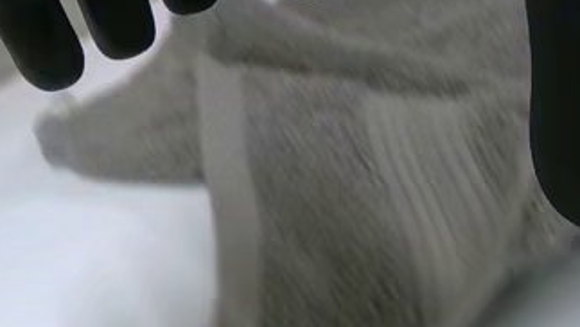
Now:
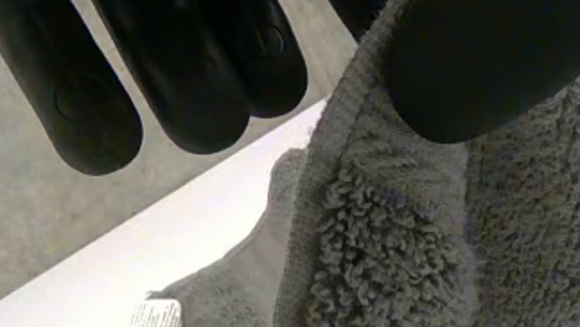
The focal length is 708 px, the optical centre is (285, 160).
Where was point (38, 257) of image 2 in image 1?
out of view
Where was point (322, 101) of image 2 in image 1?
out of view
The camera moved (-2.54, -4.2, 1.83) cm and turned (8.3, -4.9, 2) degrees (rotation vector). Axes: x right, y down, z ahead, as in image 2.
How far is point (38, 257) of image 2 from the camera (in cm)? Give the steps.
In image 1: out of view, so can't triangulate
Estimated depth ≈ 64.6 cm
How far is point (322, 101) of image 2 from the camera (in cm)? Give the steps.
In image 1: out of view, so can't triangulate
Estimated depth ≈ 71.2 cm
